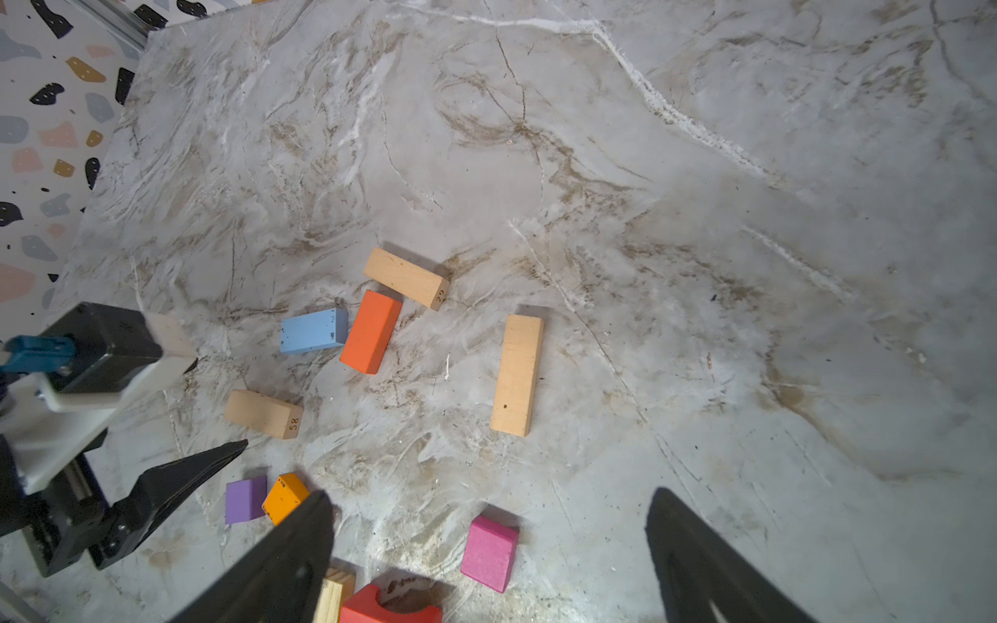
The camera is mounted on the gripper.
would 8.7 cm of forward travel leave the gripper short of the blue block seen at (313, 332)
yes
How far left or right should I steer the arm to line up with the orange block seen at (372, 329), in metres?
0.093 m left
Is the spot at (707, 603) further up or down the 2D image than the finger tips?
down
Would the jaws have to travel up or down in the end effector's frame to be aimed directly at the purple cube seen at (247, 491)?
down
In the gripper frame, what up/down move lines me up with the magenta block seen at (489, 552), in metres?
0.138 m down
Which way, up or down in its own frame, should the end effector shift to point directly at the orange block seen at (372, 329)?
down
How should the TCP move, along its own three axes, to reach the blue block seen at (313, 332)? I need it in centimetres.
15.1 cm left, then 6.6 cm down, then 20.3 cm forward
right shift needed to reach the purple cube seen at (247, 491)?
no
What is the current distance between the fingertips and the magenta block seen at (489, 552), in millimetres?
155 mm
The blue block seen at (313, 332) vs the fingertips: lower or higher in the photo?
higher
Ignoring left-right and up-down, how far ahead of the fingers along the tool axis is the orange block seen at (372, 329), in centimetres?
18.6 cm
